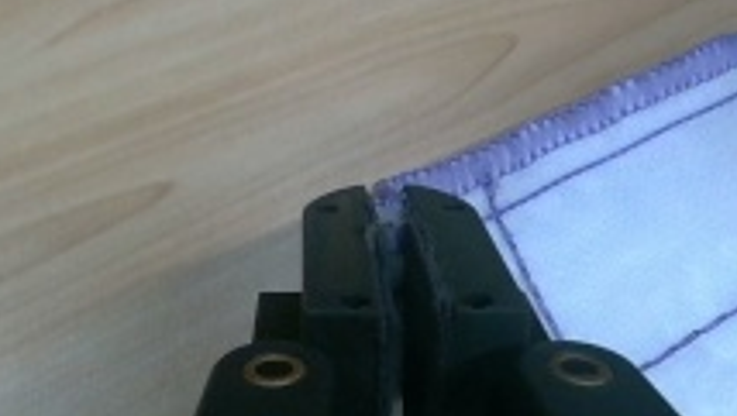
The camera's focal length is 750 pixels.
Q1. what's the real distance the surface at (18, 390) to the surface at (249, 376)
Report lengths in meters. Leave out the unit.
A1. 0.080

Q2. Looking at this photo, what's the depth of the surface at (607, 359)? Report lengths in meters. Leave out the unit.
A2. 0.073

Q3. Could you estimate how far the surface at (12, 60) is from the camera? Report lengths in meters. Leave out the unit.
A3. 0.165

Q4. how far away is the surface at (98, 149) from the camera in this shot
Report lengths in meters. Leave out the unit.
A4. 0.157

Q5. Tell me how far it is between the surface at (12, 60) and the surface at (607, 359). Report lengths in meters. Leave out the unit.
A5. 0.147

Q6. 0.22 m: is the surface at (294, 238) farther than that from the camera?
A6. no

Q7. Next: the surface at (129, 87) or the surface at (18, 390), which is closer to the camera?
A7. surface at (18, 390)

